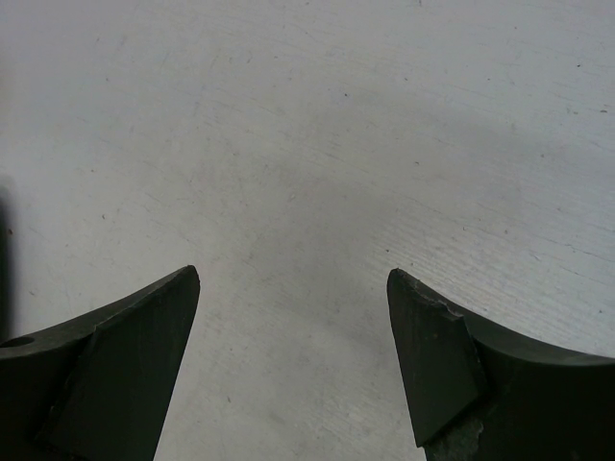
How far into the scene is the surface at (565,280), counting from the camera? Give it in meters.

About 0.22 m

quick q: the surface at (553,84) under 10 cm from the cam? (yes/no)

No

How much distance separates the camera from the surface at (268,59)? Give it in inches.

About 12 in

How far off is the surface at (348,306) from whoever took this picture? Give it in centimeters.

About 25 cm

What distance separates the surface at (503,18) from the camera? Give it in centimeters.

About 26 cm

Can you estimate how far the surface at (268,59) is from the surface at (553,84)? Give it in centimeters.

About 21 cm

